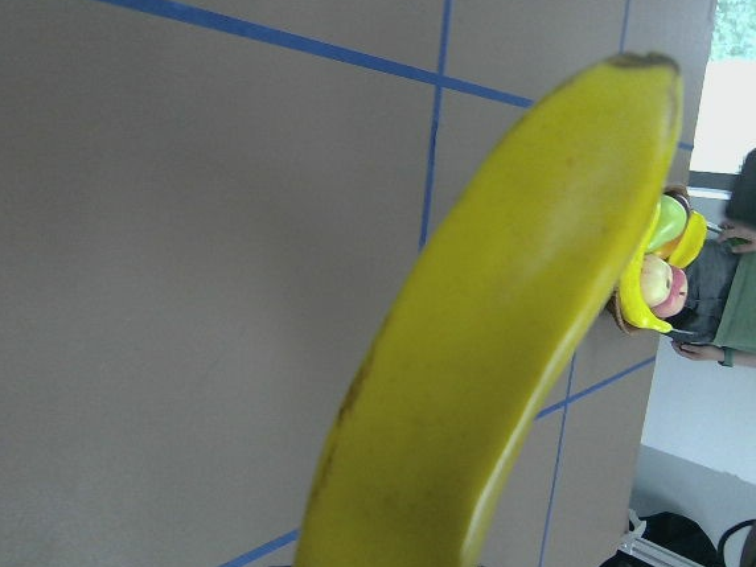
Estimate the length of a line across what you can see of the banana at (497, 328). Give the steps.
Actual size ≈ 3.4 cm
Edge pixels: (404, 282), (566, 363)
Size in the image = √((566 - 404)² + (363 - 282)²) = 181 px
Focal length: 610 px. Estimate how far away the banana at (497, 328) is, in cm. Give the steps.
Distance from the camera = focal length · actual size / size in the image = 610 · 3.4 / 181 = 11.5 cm
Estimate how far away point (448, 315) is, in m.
0.11
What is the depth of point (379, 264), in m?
0.54
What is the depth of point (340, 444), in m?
0.12
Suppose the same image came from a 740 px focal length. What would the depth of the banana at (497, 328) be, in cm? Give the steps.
Distance from the camera = focal length · actual size / size in the image = 740 · 3.4 / 181 = 13.9 cm
